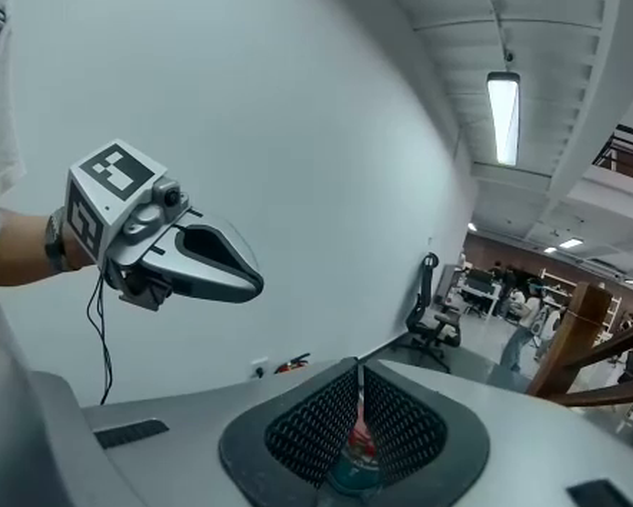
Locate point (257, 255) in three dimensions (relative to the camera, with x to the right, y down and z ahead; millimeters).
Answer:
(-237, 9, 872)

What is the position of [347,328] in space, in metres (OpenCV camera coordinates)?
(0.207, 0.536, 1.486)

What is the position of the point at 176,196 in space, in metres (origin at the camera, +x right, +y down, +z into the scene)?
(-0.137, -0.054, 0.198)

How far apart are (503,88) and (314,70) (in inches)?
40.77

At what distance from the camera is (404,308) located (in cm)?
213.8

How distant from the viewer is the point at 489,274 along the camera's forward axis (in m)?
4.440

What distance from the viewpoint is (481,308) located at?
4.543m

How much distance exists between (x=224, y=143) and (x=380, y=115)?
0.846 meters

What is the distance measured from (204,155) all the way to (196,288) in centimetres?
61.9

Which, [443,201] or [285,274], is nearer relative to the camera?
[285,274]

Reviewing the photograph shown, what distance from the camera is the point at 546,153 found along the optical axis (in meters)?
1.373

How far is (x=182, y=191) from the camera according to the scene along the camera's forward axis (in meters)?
0.632

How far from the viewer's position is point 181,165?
604mm

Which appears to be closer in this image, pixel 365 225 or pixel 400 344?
pixel 365 225

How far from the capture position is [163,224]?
7.70 inches

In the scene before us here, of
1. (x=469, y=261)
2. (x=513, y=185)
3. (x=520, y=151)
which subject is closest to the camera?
(x=520, y=151)

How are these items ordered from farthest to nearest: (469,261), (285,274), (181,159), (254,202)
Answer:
(469,261) → (285,274) → (254,202) → (181,159)

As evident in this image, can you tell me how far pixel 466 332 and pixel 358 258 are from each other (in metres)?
3.124

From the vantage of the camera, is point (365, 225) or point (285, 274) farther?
point (365, 225)

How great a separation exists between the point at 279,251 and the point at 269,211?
0.591 ft

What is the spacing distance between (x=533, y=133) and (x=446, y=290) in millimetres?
2255

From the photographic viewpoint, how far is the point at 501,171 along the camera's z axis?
2.135m

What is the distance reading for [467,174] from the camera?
91.79 inches
